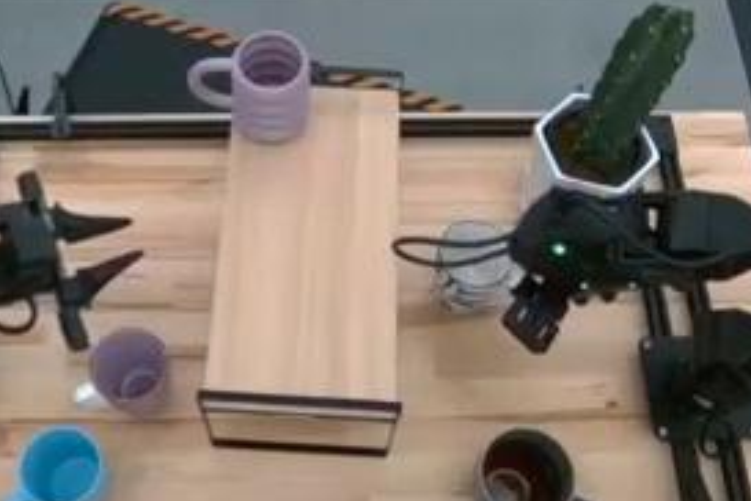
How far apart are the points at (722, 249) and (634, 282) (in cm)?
9.4
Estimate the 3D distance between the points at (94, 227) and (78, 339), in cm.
12.4
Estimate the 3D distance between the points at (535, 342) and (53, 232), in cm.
49.5
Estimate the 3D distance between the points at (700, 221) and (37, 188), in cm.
61.2
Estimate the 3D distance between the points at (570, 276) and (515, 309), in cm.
6.3
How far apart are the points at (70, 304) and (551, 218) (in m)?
0.455
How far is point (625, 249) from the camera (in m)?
0.771
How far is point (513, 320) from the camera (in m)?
0.877
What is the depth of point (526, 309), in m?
0.879
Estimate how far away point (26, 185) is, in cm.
86.6
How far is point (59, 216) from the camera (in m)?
0.862
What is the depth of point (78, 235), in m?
0.900
